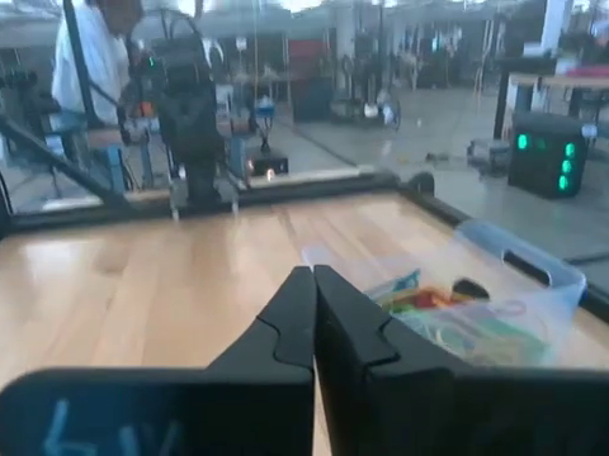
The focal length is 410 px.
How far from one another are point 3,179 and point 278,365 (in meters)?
0.794

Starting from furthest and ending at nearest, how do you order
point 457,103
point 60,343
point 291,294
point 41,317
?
point 457,103
point 41,317
point 60,343
point 291,294

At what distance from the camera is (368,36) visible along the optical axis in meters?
4.083

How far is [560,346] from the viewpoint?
0.373 meters

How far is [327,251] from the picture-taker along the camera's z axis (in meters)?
0.575

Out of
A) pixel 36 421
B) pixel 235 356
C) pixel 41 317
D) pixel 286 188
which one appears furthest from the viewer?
pixel 286 188

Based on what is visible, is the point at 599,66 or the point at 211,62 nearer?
the point at 211,62

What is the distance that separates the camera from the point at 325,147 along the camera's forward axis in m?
3.861

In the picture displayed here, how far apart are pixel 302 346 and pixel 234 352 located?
1.1 cm

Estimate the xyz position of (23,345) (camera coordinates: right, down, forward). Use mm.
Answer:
(-282, 118, 388)

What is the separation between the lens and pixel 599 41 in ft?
10.402

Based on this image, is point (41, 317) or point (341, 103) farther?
point (341, 103)

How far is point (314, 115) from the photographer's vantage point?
4.182m

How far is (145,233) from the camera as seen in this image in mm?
665

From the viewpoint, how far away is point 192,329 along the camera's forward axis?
1.343 ft

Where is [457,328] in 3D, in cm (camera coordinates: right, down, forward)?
(10.7, 7.1, 30.0)

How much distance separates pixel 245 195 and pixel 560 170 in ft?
10.410

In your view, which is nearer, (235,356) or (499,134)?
(235,356)

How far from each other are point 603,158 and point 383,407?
4301mm

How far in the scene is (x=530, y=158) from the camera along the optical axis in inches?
134.20

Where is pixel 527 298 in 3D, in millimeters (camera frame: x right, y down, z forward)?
(156, 50, 305)

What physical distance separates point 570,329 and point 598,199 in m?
3.425

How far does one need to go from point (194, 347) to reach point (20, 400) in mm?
374
